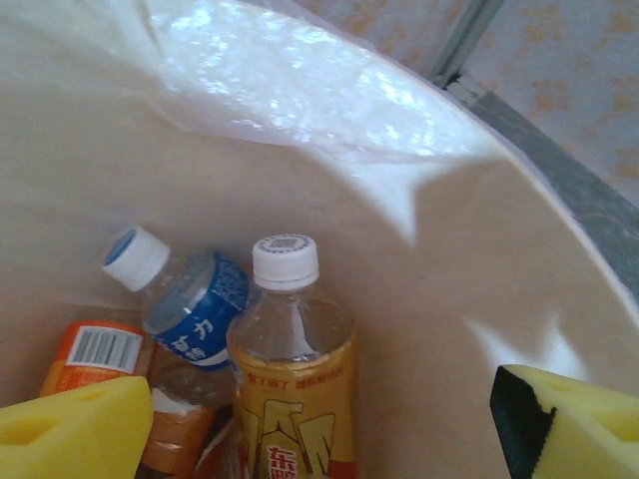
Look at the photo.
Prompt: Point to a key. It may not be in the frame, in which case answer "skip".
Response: skip

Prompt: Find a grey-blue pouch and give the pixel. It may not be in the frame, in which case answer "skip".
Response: skip

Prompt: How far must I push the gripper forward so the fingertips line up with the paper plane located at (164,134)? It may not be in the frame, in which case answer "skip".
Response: skip

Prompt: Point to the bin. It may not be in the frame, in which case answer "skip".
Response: (449,299)

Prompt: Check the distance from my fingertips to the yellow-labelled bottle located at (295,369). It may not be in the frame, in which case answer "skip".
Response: 7.3 cm.

